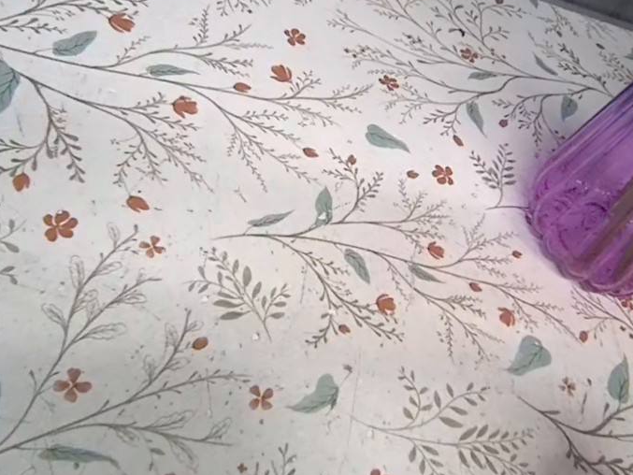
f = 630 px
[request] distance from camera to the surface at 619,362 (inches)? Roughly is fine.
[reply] 15 in.
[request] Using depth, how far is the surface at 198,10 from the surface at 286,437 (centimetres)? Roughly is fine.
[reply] Estimated: 28 cm.
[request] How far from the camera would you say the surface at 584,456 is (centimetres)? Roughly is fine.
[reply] It's about 33 cm away.
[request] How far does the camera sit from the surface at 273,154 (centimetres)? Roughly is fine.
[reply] Estimated at 39 cm.
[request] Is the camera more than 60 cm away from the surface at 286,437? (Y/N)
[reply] N.
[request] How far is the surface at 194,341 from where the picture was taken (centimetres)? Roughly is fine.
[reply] It's 31 cm away.
